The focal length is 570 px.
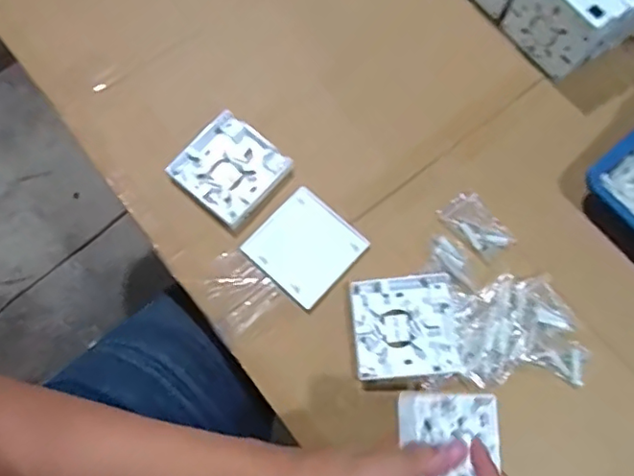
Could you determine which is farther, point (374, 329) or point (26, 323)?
point (26, 323)

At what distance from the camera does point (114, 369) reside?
466mm

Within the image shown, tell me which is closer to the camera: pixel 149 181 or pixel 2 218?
pixel 149 181

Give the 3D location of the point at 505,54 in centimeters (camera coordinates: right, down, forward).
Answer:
(19.9, -19.4, 60.5)

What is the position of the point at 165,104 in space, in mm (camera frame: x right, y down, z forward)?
(-157, -138, 585)

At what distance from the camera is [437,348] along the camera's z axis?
49.1 cm

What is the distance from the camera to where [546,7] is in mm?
541

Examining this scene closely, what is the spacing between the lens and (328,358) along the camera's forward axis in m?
0.492

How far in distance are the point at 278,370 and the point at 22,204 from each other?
3.416ft

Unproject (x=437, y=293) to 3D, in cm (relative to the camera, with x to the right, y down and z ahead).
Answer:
(10.7, 4.9, 50.3)

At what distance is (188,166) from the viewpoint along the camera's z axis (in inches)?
21.41

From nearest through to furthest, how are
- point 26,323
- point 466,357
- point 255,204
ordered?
point 466,357 < point 255,204 < point 26,323

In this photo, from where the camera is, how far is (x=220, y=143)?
56.1cm

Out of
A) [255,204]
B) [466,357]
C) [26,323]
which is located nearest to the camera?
[466,357]

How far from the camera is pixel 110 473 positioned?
0.335 metres

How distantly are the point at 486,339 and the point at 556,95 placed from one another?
0.889 feet

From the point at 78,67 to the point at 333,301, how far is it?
1.164 ft

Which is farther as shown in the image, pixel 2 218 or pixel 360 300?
pixel 2 218

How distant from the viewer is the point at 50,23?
0.596 m

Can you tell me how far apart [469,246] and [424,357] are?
0.115 meters

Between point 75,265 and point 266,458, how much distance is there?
3.430ft

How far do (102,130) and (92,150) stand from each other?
0.022 metres

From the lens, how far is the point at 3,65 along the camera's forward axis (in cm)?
137.1
